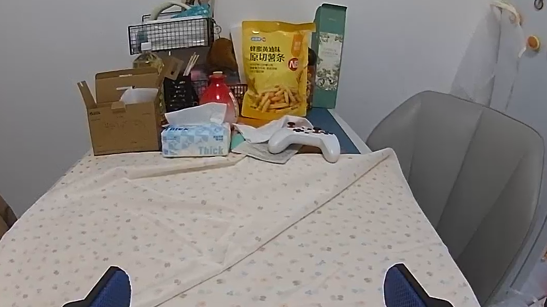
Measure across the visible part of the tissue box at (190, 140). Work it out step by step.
True span ≈ 13.9 cm
Edges: (161, 142), (229, 138)
Span in pixels = √((229 - 161)² + (142 - 138)²) = 68 px
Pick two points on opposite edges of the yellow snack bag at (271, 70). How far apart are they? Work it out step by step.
True span ≈ 17.5 cm
Edges: (244, 69), (307, 72)
Span in pixels = √((307 - 244)² + (72 - 69)²) = 63 px
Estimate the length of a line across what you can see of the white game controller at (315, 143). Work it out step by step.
True span ≈ 14.6 cm
Edges: (270, 136), (340, 147)
Span in pixels = √((340 - 270)² + (147 - 136)²) = 71 px
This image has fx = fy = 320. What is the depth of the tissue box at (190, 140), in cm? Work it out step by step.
Distance = focal length · true span / span in pixels = 320 · 13.9 / 68 = 65.4 cm
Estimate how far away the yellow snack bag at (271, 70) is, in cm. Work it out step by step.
Distance = focal length · true span / span in pixels = 320 · 17.5 / 63 = 88.9 cm
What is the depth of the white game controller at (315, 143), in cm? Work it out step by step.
Distance = focal length · true span / span in pixels = 320 · 14.6 / 71 = 65.8 cm
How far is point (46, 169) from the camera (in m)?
1.198
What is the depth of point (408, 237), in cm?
42.4
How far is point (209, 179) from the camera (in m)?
0.564
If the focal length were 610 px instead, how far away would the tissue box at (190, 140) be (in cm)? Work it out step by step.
Distance = focal length · true span / span in pixels = 610 · 13.9 / 68 = 124.7 cm
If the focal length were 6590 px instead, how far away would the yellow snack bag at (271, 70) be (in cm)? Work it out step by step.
Distance = focal length · true span / span in pixels = 6590 · 17.5 / 63 = 1830.6 cm
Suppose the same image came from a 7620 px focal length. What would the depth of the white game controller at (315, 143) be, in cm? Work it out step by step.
Distance = focal length · true span / span in pixels = 7620 · 14.6 / 71 = 1566.9 cm
